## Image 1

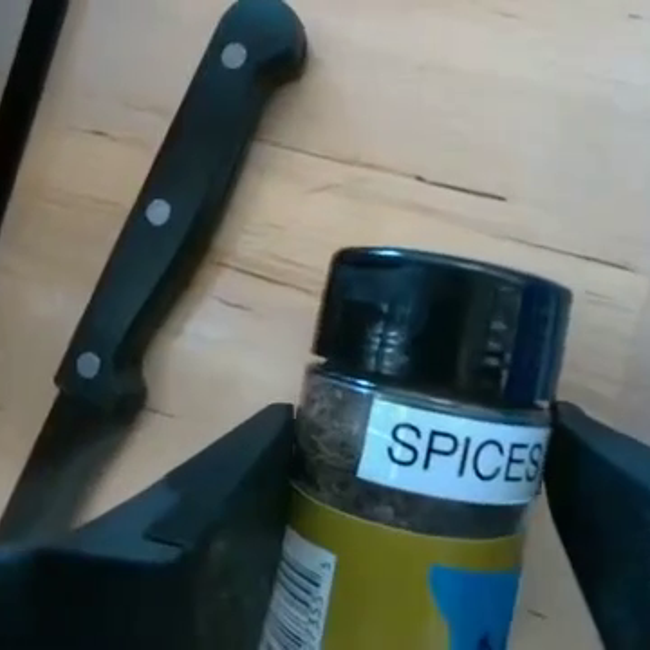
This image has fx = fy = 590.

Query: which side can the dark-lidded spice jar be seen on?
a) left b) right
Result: b) right
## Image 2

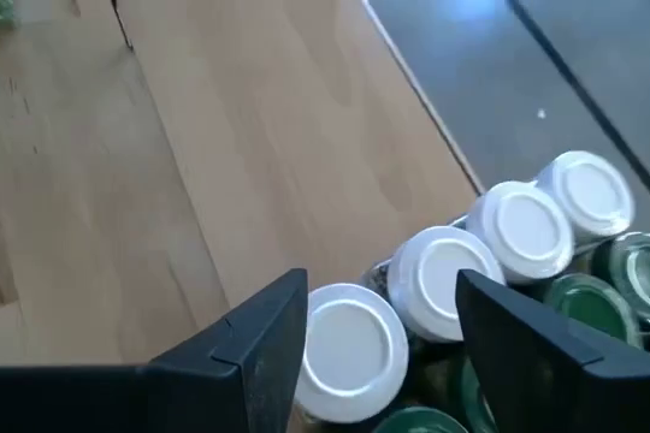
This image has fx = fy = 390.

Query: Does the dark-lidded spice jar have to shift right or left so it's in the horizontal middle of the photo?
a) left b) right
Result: a) left
